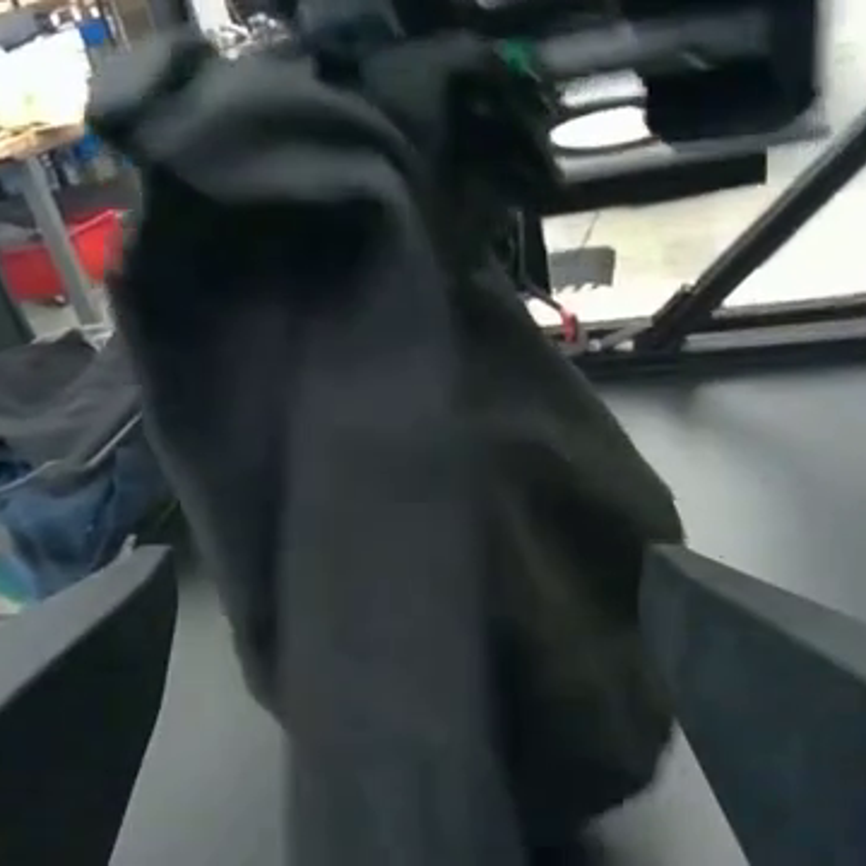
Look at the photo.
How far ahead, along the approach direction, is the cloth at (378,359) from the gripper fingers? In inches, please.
Still 2.4 inches.
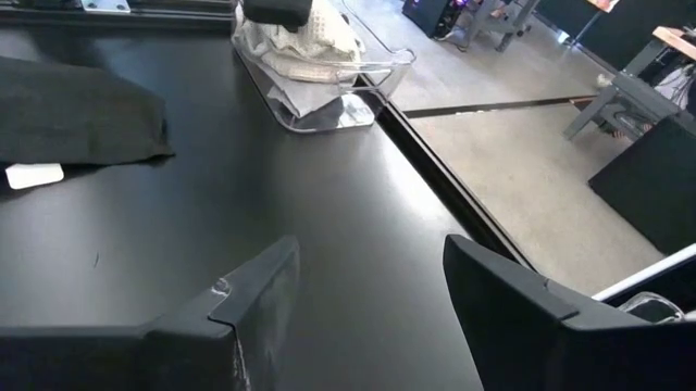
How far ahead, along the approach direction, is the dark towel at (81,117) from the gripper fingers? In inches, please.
Still 9.0 inches.
